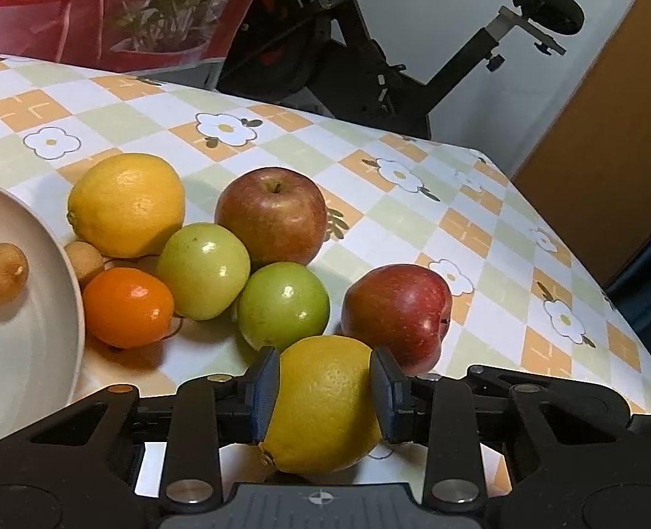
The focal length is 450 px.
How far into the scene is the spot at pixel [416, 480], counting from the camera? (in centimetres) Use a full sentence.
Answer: The distance between the lens and the spot at pixel [416, 480] is 21.0 cm.
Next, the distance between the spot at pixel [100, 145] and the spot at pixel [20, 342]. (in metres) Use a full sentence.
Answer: Measured in 3D, the distance from the spot at pixel [100, 145] to the spot at pixel [20, 342] is 0.175 m.
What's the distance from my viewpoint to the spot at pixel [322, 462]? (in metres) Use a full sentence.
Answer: Along the camera's viewing axis, the spot at pixel [322, 462] is 0.162 m out.
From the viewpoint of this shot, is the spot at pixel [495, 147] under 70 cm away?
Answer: Nope
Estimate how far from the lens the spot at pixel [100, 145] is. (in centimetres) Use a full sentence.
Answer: The spot at pixel [100, 145] is at a depth of 28.8 cm.
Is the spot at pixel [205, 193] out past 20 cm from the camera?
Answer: Yep
